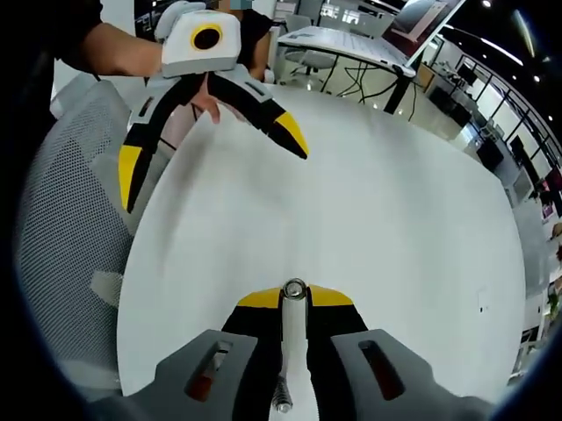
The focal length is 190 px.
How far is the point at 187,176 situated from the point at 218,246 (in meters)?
0.111

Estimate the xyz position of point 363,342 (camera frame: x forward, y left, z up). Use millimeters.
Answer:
(50, -27, -48)

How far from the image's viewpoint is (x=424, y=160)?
1.062 feet

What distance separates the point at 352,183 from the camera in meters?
0.254

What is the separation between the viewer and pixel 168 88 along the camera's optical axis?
0.377 feet

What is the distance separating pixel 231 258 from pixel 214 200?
75mm

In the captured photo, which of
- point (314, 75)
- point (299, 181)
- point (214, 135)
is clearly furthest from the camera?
point (314, 75)

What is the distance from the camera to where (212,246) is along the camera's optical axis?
0.607 ft

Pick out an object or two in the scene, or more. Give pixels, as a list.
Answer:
- grey mesh chair (75, 246)

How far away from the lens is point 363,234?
21.6 centimetres

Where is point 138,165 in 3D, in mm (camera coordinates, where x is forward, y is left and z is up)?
(101, 110, 31)

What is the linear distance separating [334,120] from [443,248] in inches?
12.14

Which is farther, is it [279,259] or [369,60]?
[369,60]

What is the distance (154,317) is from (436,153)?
63.1cm

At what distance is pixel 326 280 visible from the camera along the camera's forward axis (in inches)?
7.23

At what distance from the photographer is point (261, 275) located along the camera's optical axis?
0.584 ft

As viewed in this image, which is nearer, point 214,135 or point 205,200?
point 205,200

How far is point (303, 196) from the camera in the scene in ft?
0.758
